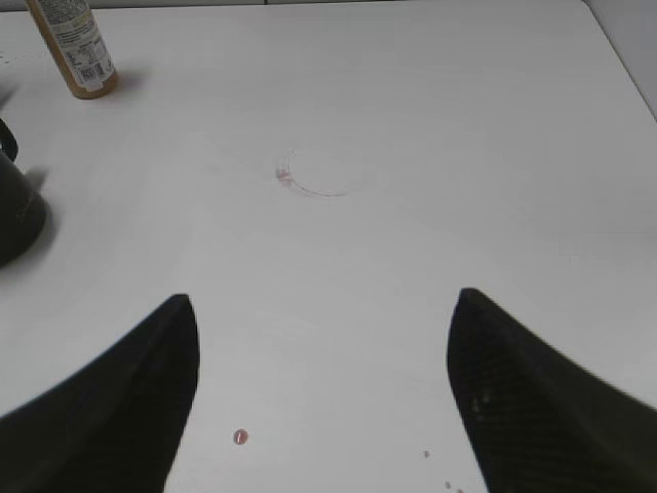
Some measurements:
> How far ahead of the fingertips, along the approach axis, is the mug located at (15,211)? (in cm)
25.6
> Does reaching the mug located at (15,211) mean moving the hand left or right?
left
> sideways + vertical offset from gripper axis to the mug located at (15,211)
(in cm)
left by 22.6, down by 7.2
